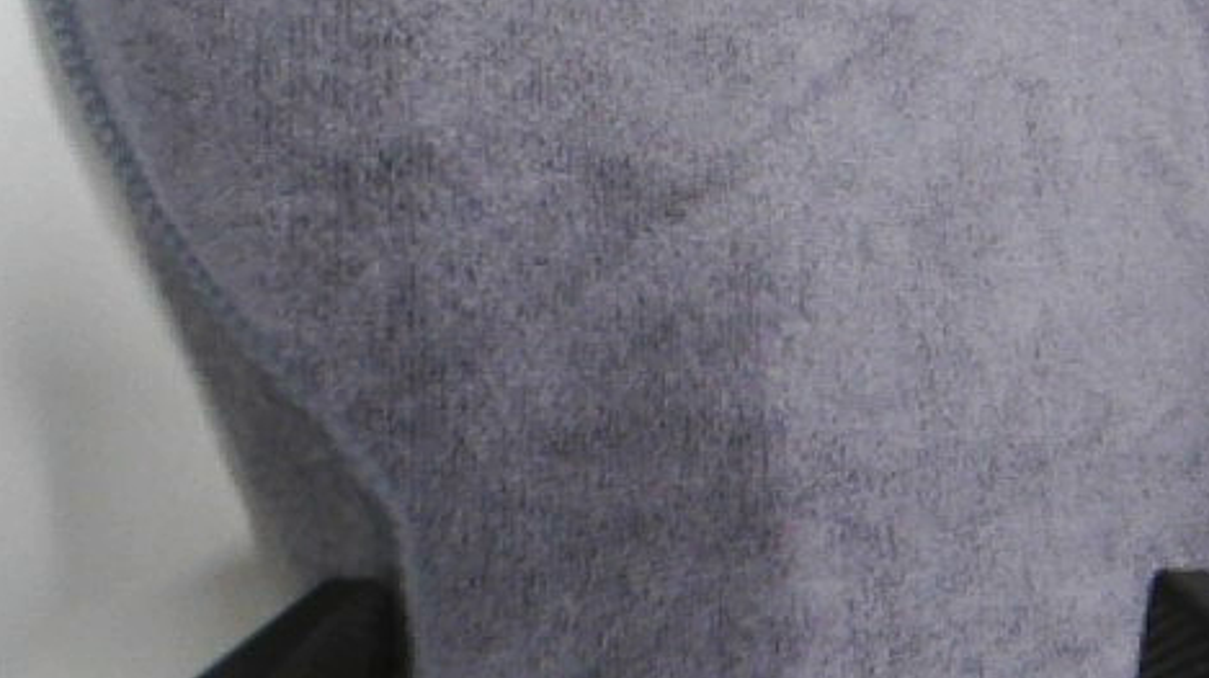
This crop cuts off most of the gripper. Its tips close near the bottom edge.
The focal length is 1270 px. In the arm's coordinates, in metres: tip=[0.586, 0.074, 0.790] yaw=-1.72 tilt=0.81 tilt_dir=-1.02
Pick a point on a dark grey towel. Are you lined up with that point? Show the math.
Dark grey towel: at (774, 233)
Where the gripper would land if lowered straight down: (486, 618)
Offset right in the image ~ 0.048 m
Offset up in the image ~ 0.058 m
Image right, in the arm's axes = (cos(yaw), sin(yaw)) = (cos(-1.72), sin(-1.72)) = (-0.149, -0.989)
Image up, in the arm's axes = (-sin(yaw), cos(yaw)) = (0.989, -0.149)
Move = offset right * image right + offset up * image up = 0.048 * (-0.149, -0.989) + 0.058 * (0.989, -0.149) = (0.050, -0.056) m
Target = tip + move = (0.586, 0.074) + (0.050, -0.056) = (0.636, 0.018) m
Distance to move = sqrt(0.050**2 + (-0.056)**2) = 0.075 m
Lined up (within 0.02 m)? 0.075 >= 0.02, so no
